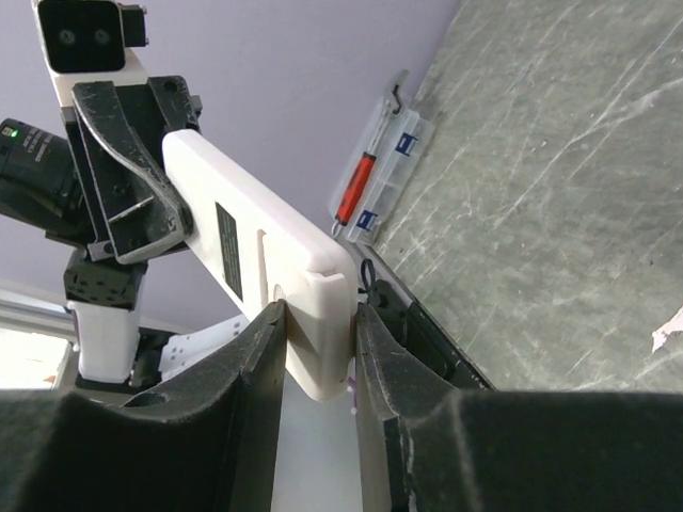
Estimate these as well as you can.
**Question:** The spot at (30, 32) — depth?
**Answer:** 22.3 inches

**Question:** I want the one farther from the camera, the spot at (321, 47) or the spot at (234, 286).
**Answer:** The spot at (321, 47)

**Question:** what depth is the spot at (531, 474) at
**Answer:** 1.2 inches

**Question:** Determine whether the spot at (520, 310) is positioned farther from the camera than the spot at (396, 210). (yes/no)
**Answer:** No

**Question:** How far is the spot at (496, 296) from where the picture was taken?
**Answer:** 17.3 inches

